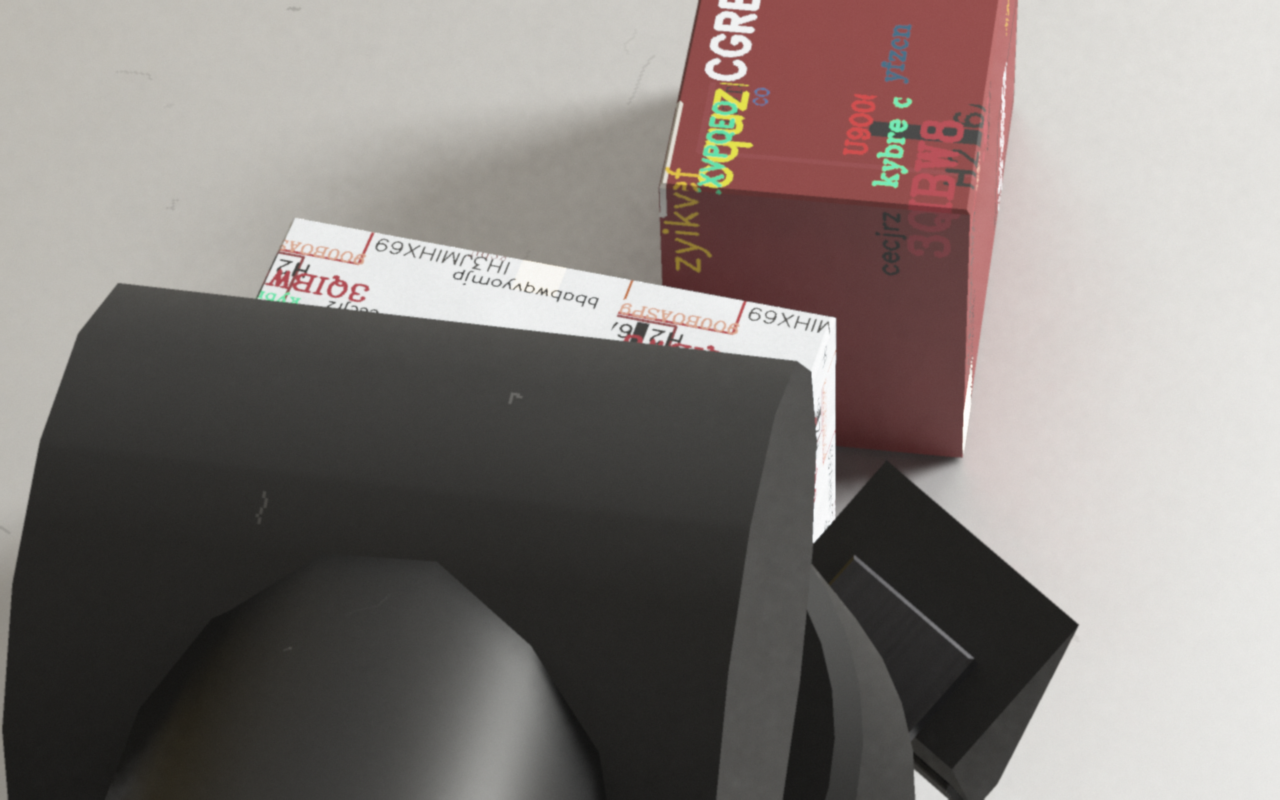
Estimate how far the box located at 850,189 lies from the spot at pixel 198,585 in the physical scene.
21.1 inches

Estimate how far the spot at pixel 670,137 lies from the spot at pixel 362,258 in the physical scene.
2.9 inches

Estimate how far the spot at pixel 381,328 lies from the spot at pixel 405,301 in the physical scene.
19.2 inches

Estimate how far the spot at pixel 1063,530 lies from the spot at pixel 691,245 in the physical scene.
4.1 inches

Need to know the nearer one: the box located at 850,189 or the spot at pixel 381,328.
the spot at pixel 381,328

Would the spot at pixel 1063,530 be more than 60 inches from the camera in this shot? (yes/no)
no

